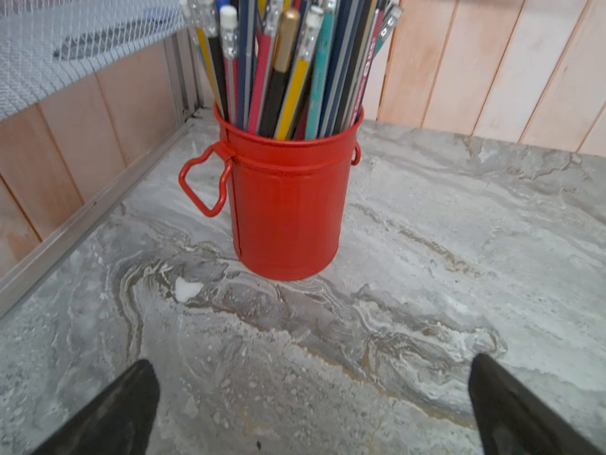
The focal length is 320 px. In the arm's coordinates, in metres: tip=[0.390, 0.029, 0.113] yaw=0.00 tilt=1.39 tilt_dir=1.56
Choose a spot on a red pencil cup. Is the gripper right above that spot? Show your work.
Red pencil cup: at (284, 204)
Where the gripper would land: below the image
Offset right in the image ≈ -0.016 m
Offset up in the image ≈ 0.106 m
Image right, in the arm's axes = (cos(yaw), sin(yaw)) = (cos(0.00), sin(0.00)) = (1.000, 0.000)
Image up, in the arm's axes = (-sin(yaw), cos(yaw)) = (0.000, 1.000)
Move = offset right · image right + offset up · image up = -0.016 · (1.000, 0.000) + 0.106 · (0.000, 1.000) = (-0.016, 0.106) m
Goal = tip + move = (0.390, 0.029) + (-0.016, 0.106) = (0.374, 0.135) m
Length of the move = √((-0.016)² + 0.106²) = 0.107 m
Lined up (within 0.02 m)? 0.107 ≥ 0.02, so no
